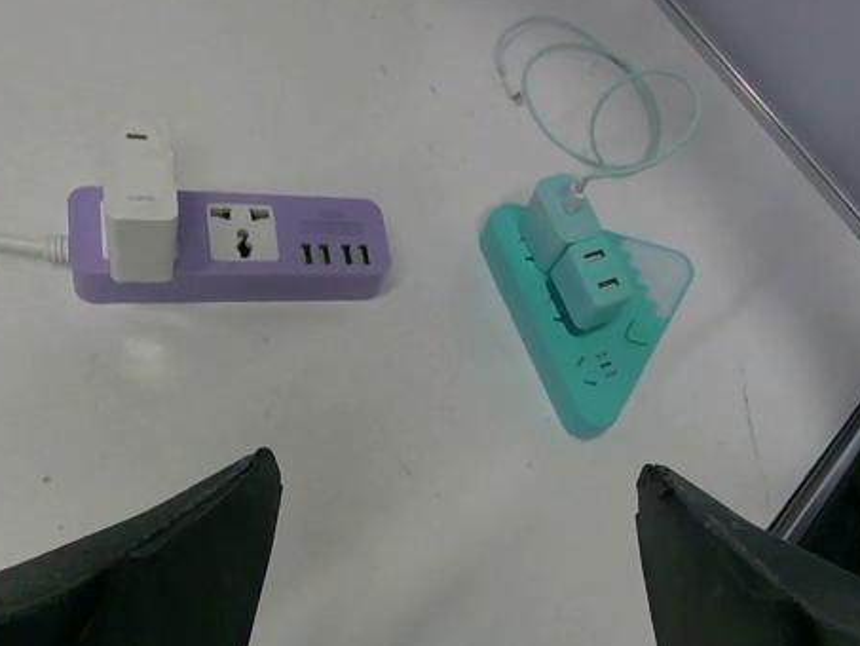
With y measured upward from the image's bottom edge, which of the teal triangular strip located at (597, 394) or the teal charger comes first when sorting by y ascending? The teal triangular strip
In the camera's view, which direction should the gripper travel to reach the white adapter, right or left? Left
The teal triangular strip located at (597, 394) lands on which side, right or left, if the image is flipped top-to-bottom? Right
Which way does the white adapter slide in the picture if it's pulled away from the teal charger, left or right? Left
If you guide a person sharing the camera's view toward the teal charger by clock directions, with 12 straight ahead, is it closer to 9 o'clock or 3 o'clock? 3 o'clock
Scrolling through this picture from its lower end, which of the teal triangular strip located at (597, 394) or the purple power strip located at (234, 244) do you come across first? The teal triangular strip
